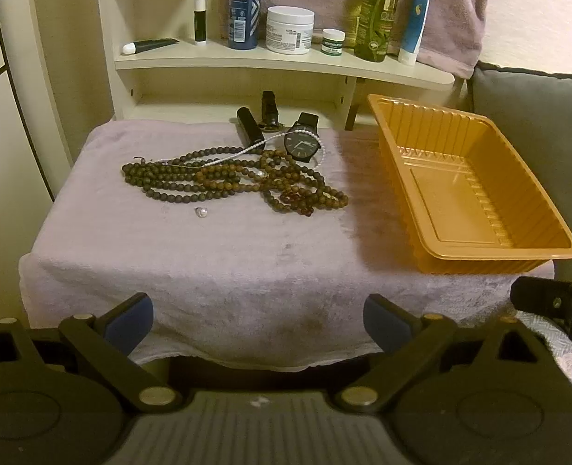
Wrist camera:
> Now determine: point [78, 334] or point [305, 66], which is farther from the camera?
point [305, 66]
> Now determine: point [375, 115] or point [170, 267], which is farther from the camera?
point [375, 115]
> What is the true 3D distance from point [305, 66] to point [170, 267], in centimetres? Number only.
29
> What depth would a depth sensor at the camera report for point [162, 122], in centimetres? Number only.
43
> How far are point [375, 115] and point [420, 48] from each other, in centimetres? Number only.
19
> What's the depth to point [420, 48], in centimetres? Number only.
45
